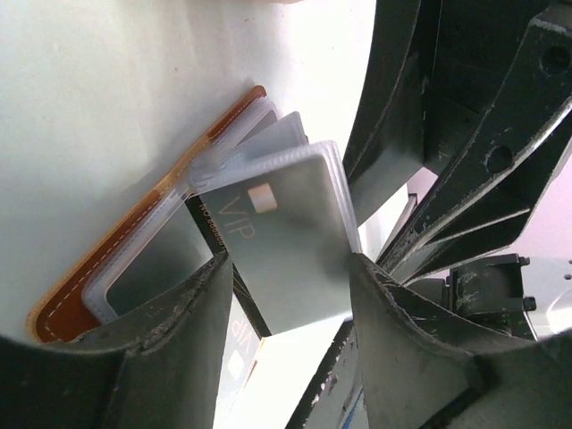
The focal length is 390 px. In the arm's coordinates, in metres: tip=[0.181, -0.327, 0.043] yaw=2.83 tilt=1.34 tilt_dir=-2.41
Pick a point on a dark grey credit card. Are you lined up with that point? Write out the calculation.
Dark grey credit card: pixel (274, 212)
Where the gripper would land, going straight down: (259, 261)
Offset right in the image ≈ -0.006 m, after correcting for the viewing angle (in raw pixels, the point is right of the landing spot)
Offset up in the image ≈ 0.019 m
Image right, in the arm's axes = (cos(yaw), sin(yaw)) = (cos(2.83), sin(2.83)) = (-0.952, 0.307)
Image up, in the arm's axes = (-sin(yaw), cos(yaw)) = (-0.307, -0.952)
Move = offset right × image right + offset up × image up = -0.006 × (-0.952, 0.307) + 0.019 × (-0.307, -0.952) = (0.000, -0.020) m
Goal = tip + move = (0.181, -0.327) + (0.000, -0.020) = (0.181, -0.347) m
Length of the move = √(0.000² + (-0.020)²) = 0.02000 m
Lined up (within 0.02 m)? 0.02000 ≥ 0.02, so no
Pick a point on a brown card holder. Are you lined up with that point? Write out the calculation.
Brown card holder: pixel (62, 319)
Where the gripper would land, going straight down: (259, 261)
Offset right in the image ≈ -0.065 m
Offset up in the image ≈ -0.016 m
Image right, in the arm's axes = (cos(yaw), sin(yaw)) = (cos(2.83), sin(2.83)) = (-0.952, 0.307)
Image up, in the arm's axes = (-sin(yaw), cos(yaw)) = (-0.307, -0.952)
Move = offset right × image right + offset up × image up = -0.065 × (-0.952, 0.307) + (-0.016) × (-0.307, -0.952) = (0.067, -0.005) m
Goal = tip + move = (0.181, -0.327) + (0.067, -0.005) = (0.248, -0.332) m
Length of the move = √(0.067² + (-0.005)²) = 0.067 m
Lined up (within 0.02 m)? 0.067 ≥ 0.02, so no
